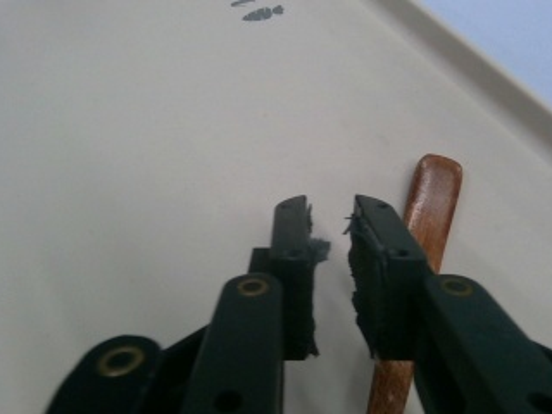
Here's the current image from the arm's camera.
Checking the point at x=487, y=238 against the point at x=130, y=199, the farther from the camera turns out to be the point at x=130, y=199.
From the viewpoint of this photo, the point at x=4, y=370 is 137 mm away.
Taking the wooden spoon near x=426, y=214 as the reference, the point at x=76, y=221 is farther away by 29 mm.
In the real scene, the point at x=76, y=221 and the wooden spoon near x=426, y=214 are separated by 135 mm, point to point.
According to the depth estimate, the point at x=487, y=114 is 141 mm from the camera.
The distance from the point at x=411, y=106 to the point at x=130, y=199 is 120 mm.
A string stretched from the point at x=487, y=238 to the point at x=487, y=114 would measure 51 mm.
